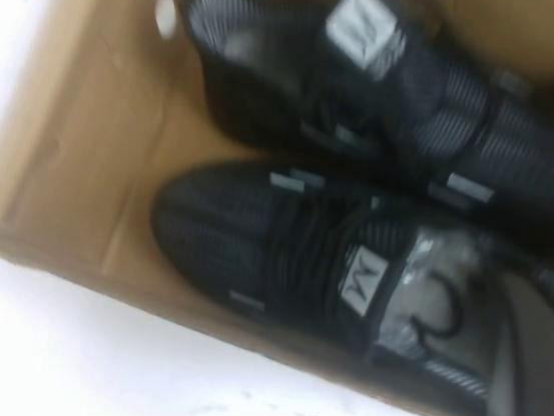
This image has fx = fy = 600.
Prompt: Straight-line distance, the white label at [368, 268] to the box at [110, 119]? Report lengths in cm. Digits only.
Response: 18

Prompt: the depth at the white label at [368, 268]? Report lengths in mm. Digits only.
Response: 295

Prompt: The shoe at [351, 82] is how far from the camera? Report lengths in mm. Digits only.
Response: 318

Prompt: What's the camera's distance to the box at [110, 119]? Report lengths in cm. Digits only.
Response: 37

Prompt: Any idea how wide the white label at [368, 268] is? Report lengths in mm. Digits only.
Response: 17

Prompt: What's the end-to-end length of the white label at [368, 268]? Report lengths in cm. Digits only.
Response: 3

